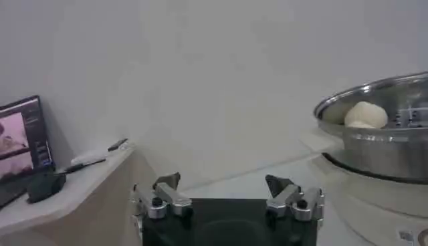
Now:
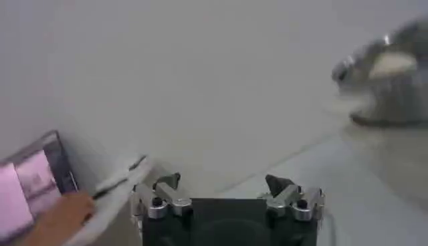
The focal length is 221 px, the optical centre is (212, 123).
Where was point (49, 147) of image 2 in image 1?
[28, 112]
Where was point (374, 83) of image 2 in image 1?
[346, 132]
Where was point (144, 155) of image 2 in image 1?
[124, 138]
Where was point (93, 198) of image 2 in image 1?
[66, 172]
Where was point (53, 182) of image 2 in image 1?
[25, 147]
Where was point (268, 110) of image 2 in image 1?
[252, 122]
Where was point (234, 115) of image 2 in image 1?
[220, 120]
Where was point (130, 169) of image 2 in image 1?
[109, 150]
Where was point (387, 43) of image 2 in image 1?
[367, 93]
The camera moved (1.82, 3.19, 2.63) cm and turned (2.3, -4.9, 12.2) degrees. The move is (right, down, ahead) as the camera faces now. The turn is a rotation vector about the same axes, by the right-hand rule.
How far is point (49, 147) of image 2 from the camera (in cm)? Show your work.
In image 1: (28, 112)
Lens distortion: small
Without the rotation = (28, 112) rotated by (-2.3, 4.9, -12.2) degrees = (60, 156)
Parallax in x = 60 - 49 = 11 px
Pixels from centre = 60 - 212 = -152 px
Depth = (focal length · move right - pixels from centre · move ahead) / parallax = (221 · 1.82 - (-152) · 2.63) / 11 = (402.22 - (-399.76)) / 11 = 801.98 / 11 = 72.9 cm
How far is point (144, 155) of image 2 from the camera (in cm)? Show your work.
In image 1: (124, 138)
Lens distortion: small
Without the rotation = (124, 138) rotated by (-2.3, 4.9, -12.2) degrees = (151, 162)
Parallax in x = 151 - 144 = 7 px, too small to triangulate
Depth by eye ≈ 74.0 cm
